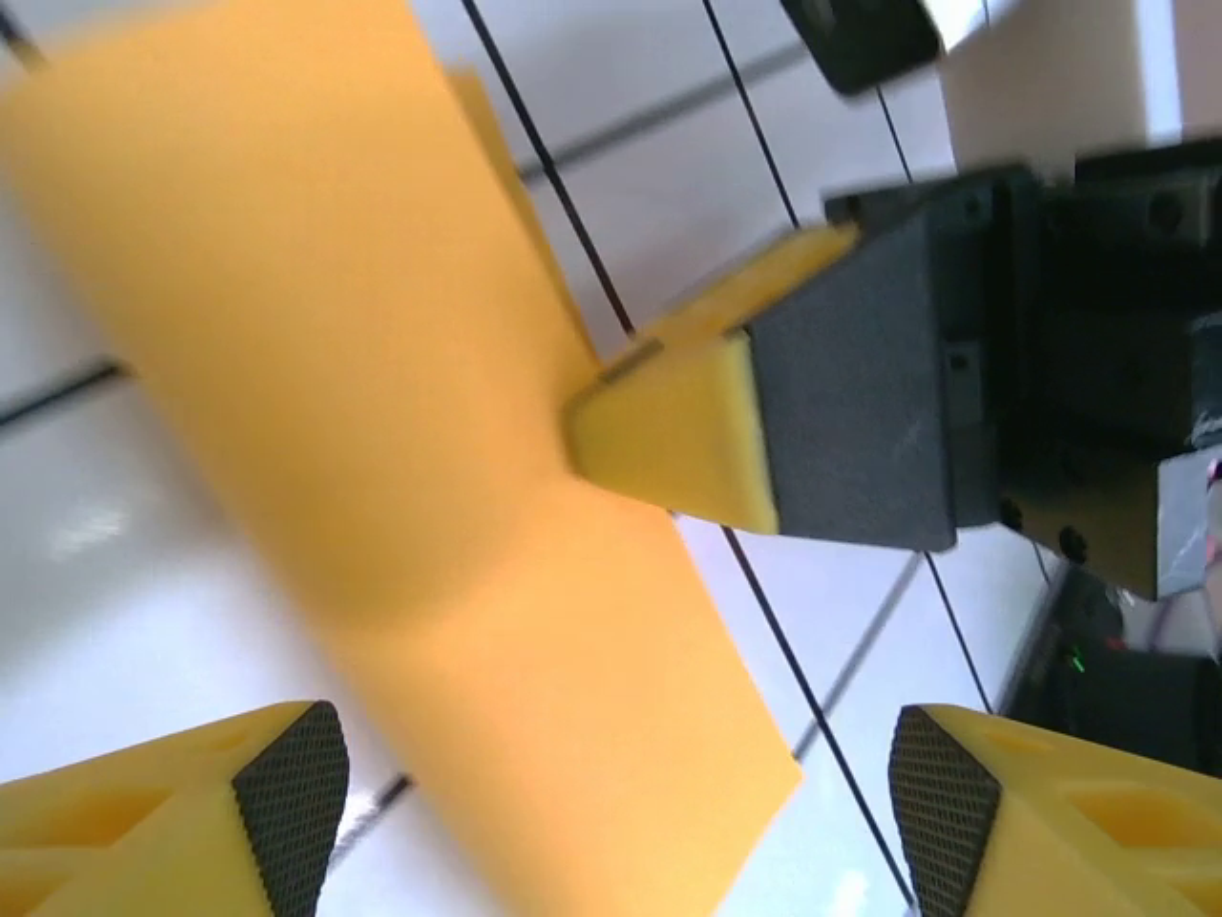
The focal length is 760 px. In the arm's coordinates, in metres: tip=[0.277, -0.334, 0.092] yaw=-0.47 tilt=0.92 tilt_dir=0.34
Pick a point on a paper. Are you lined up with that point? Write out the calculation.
Paper: at (363, 363)
Going straight down, the gripper lands at: (403, 687)
Gap right in the image ~ -0.016 m
Gap up in the image ~ 0.055 m
Image right, in the arm's axes = (cos(yaw), sin(yaw)) = (cos(-0.47), sin(-0.47)) = (0.892, -0.453)
Image up, in the arm's axes = (-sin(yaw), cos(yaw)) = (0.453, 0.892)
Move = gap right * image right + gap up * image up = -0.016 * (0.892, -0.453) + 0.055 * (0.453, 0.892) = (0.011, 0.056) m
Target = tip + move = (0.277, -0.334) + (0.011, 0.056) = (0.288, -0.278) m
Distance to move = sqrt(0.011**2 + 0.056**2) = 0.057 m
Lined up (within 0.02 m)? 0.057 >= 0.02, so no
